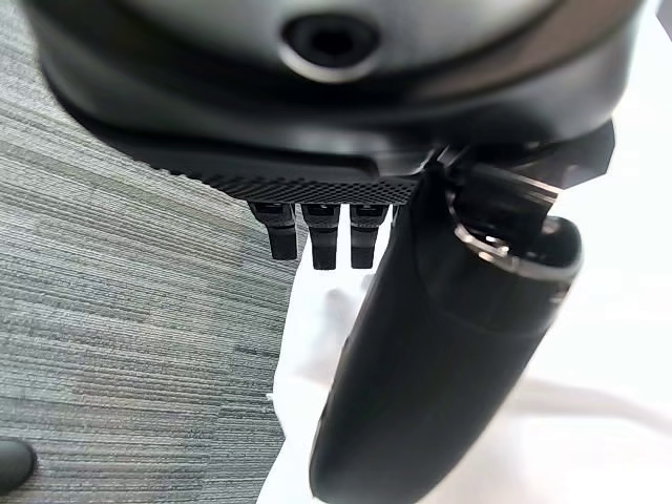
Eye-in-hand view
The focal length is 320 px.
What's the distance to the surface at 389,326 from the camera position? ~71 mm
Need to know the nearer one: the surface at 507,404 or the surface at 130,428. The surface at 507,404
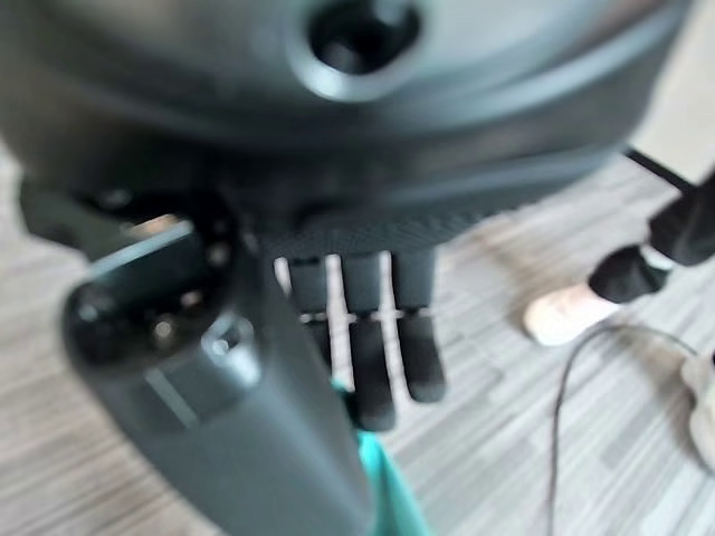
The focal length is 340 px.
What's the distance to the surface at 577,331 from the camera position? ~714 mm
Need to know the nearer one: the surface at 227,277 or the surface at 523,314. The surface at 227,277
